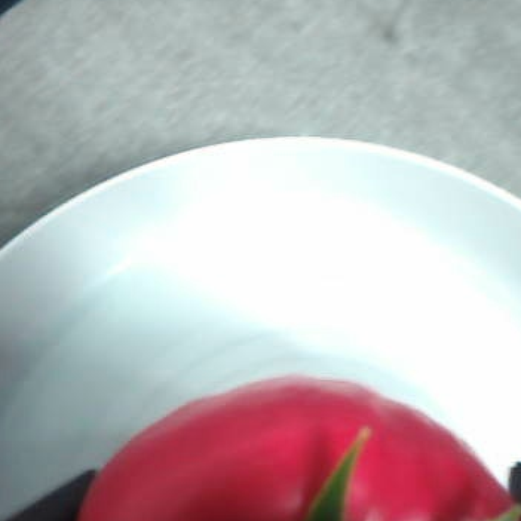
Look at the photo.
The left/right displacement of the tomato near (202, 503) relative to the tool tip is 16 millimeters left.
